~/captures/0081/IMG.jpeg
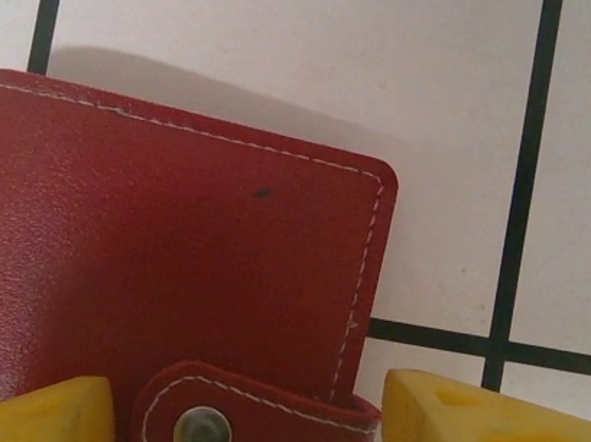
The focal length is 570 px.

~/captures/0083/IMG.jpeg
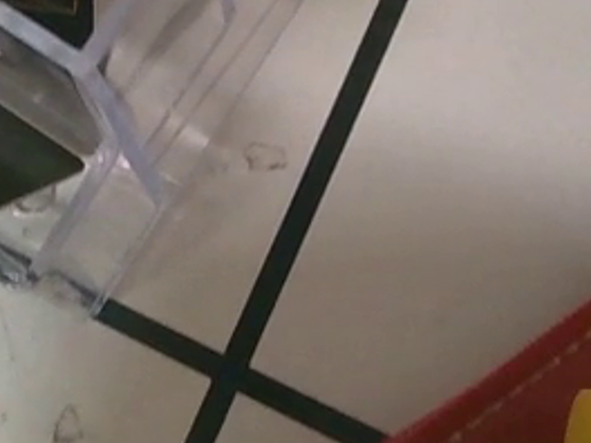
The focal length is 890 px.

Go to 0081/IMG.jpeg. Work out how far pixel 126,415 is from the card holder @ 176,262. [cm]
2.6 centimetres.
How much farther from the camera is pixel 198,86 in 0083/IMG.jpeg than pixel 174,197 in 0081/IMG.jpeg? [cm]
4.0 centimetres.
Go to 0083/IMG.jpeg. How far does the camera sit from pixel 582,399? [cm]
9.4 centimetres.
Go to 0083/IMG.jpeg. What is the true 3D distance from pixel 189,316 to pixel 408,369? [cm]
3.2 centimetres.
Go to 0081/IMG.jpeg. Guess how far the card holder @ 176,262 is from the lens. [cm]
9.1 centimetres.
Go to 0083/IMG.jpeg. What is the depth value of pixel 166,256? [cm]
13.0 centimetres.
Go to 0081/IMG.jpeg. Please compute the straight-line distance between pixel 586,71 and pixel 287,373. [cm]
8.5 centimetres.
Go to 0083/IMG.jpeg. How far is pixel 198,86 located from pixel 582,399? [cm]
6.9 centimetres.
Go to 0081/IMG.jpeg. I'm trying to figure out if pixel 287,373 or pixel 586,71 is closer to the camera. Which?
Pixel 287,373.
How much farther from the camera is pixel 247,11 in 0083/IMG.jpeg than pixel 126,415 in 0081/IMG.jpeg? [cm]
4.1 centimetres.
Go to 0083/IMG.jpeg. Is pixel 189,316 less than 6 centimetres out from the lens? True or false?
False.
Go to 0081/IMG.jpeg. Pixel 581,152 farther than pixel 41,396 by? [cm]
4.0 centimetres.
